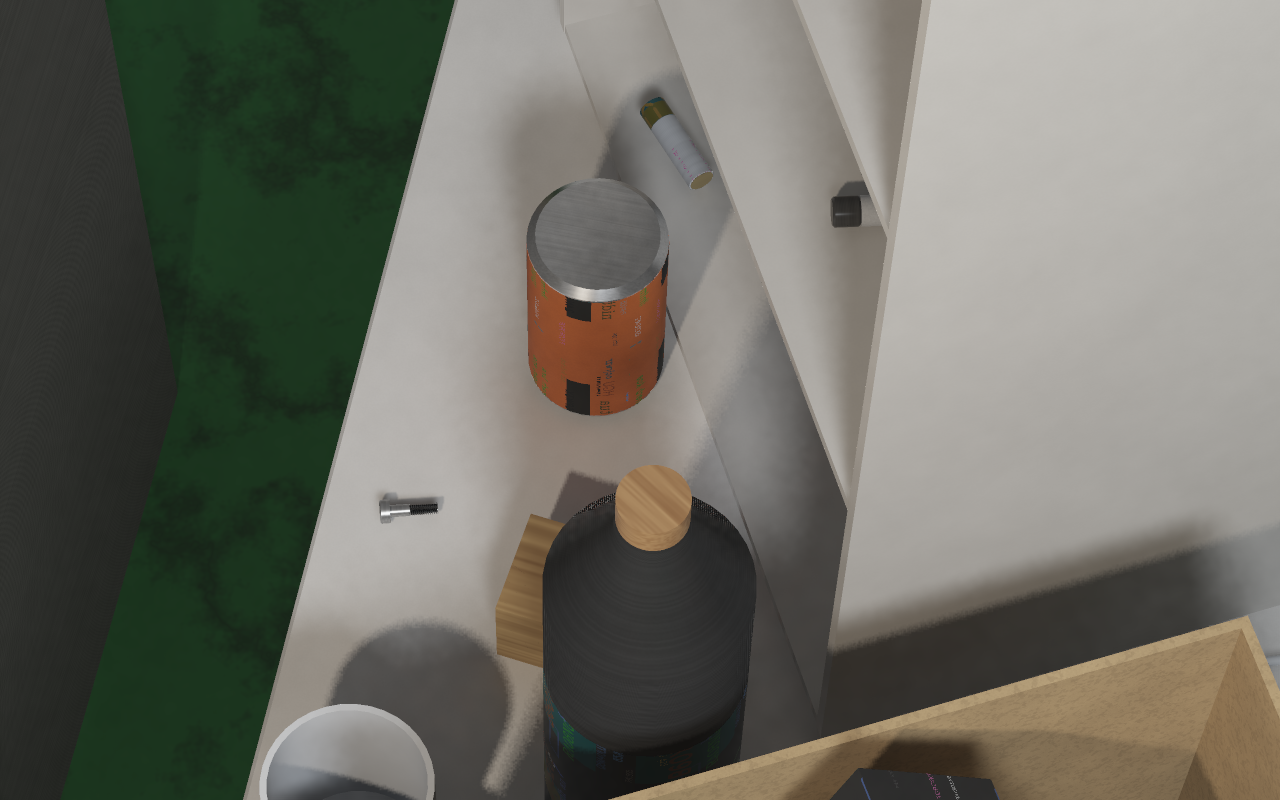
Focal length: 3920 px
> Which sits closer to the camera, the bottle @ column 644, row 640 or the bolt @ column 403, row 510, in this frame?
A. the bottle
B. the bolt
A
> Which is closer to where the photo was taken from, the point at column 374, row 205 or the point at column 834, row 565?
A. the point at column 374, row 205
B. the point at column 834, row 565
B
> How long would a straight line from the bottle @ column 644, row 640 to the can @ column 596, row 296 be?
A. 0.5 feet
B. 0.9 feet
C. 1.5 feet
B
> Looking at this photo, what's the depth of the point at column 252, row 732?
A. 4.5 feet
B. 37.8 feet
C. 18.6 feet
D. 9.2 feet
D
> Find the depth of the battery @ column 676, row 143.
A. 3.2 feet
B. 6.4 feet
B
